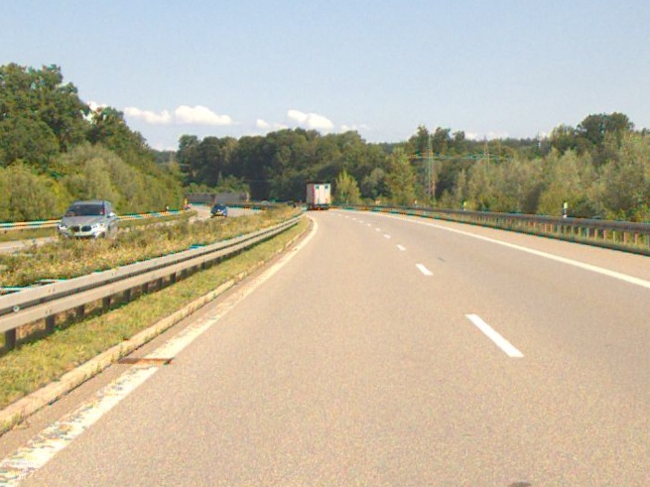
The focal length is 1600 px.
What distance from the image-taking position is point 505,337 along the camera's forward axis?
18.0 metres

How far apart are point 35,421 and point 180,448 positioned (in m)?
1.74

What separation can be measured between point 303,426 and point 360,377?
3131 mm

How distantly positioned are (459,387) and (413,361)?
236cm

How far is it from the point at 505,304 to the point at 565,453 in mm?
14122

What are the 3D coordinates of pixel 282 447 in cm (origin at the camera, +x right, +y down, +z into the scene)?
(-26, 123, 1020)

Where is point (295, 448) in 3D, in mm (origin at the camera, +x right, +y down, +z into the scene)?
(-184, 1230, 10130)

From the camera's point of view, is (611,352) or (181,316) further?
(181,316)

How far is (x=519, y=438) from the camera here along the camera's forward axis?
1053 centimetres

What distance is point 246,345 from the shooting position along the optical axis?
17498 millimetres

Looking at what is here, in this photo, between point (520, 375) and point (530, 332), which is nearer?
point (520, 375)

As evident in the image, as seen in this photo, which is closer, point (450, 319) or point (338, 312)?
point (450, 319)

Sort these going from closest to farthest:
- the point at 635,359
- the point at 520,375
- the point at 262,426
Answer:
the point at 262,426 < the point at 520,375 < the point at 635,359

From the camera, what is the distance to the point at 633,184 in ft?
241

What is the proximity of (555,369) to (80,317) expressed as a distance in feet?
23.4

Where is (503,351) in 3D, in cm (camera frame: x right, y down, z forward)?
(184, 107, 1647)

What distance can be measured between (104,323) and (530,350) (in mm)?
5214

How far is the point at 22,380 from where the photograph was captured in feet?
42.3

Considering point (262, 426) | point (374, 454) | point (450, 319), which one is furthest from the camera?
point (450, 319)

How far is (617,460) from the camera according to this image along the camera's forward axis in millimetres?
9661

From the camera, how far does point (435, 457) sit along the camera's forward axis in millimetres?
9851

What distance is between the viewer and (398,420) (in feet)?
37.7

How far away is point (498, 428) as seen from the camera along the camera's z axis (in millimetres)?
10944
